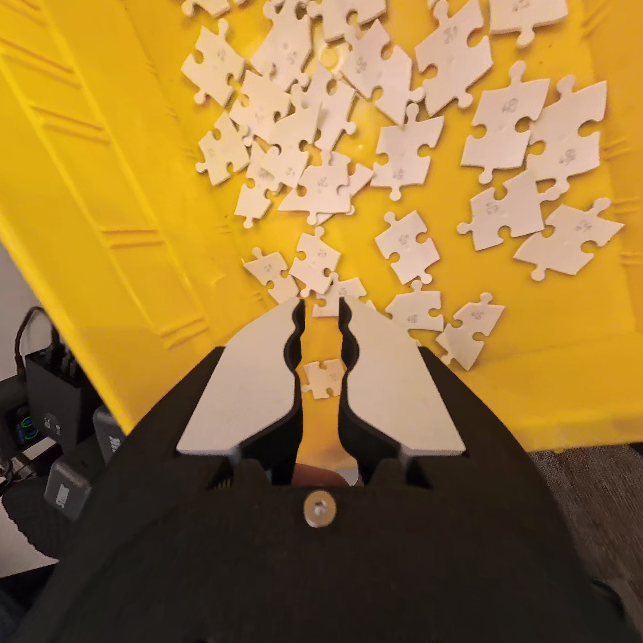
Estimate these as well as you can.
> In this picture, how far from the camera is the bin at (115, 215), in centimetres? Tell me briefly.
Along the camera's viewing axis, the bin at (115, 215) is 11.2 centimetres out.
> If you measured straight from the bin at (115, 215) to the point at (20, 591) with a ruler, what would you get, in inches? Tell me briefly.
The distance separating the bin at (115, 215) and the point at (20, 591) is roughly 68.5 inches.
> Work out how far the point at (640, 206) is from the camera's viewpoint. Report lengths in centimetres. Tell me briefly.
The z-distance from the camera to the point at (640, 206) is 10.5 centimetres.
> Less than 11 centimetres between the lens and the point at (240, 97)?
nope
